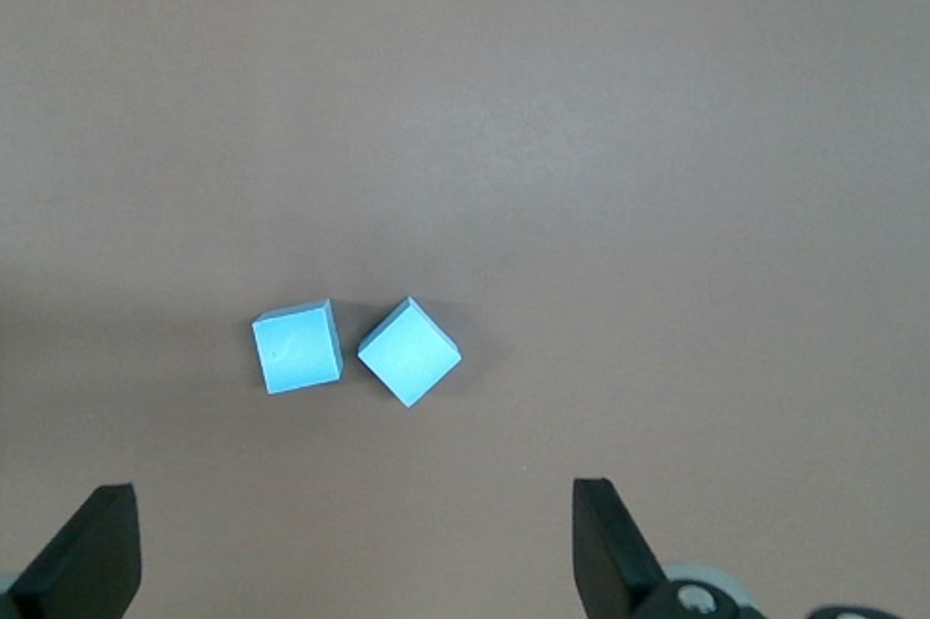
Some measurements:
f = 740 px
Input: Would you say the blue block @ (406, 351) is wider than 30 mm?
Output: Yes.
